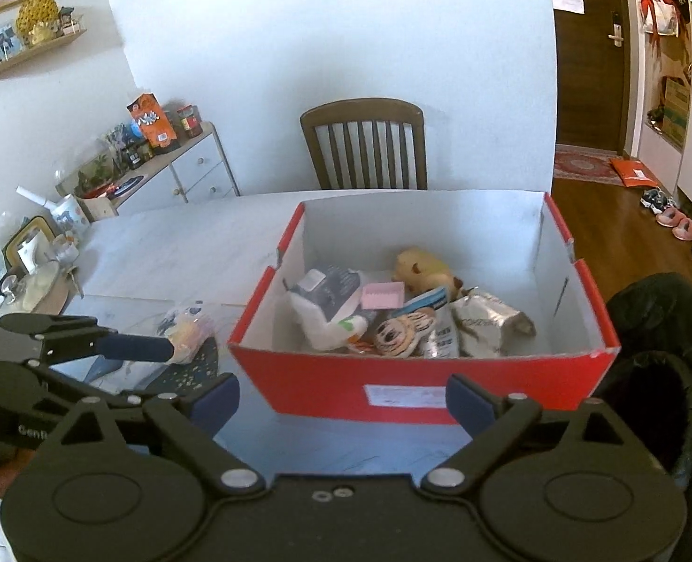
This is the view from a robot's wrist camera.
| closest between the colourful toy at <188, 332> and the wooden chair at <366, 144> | the colourful toy |
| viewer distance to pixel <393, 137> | 113.3cm |
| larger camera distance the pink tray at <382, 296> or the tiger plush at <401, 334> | the pink tray |
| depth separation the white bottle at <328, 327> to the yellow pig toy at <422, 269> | 6.1cm |
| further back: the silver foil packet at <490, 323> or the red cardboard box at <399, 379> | the silver foil packet |
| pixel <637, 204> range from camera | 164.9cm |
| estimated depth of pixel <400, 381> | 23.1cm |
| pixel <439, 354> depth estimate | 30.0cm |
